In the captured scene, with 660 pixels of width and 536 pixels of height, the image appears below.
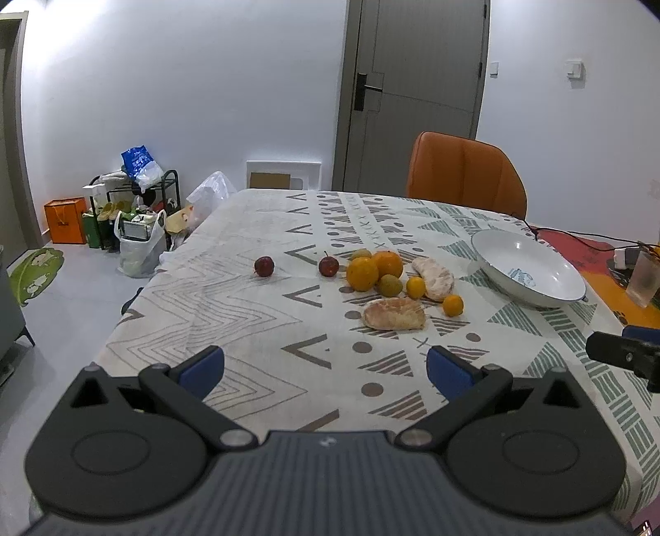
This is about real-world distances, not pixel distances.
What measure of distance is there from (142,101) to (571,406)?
219.3cm

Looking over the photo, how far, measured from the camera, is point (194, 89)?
147.1 cm

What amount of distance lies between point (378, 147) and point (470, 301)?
1.594 meters

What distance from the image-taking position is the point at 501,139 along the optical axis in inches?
55.34

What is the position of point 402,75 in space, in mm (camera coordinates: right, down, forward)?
(439, -1176, 1485)

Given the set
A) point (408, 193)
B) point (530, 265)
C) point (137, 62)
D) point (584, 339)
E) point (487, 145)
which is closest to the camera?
point (584, 339)

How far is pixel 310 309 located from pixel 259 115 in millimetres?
1649

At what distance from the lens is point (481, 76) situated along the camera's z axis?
1447mm

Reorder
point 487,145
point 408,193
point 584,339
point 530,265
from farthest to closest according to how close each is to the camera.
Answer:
1. point 487,145
2. point 408,193
3. point 530,265
4. point 584,339

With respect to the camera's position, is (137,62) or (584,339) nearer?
(584,339)

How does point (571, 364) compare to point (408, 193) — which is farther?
point (408, 193)

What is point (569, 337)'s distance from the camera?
0.989 feet

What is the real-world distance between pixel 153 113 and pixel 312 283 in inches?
74.29

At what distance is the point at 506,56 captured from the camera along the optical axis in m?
1.176

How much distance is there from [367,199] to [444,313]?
1.231ft

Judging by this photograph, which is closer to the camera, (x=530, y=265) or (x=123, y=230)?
(x=530, y=265)

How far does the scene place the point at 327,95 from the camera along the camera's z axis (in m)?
1.552

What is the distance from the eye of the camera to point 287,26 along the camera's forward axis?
4.297 ft

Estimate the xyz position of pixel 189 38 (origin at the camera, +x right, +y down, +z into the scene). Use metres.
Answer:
(-0.823, -1.418, 1.283)

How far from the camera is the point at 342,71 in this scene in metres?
1.474

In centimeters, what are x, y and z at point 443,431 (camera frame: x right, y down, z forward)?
(2.7, 3.6, 6.1)

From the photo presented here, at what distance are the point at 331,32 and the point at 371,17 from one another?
0.256m

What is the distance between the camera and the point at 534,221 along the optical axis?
1195 mm
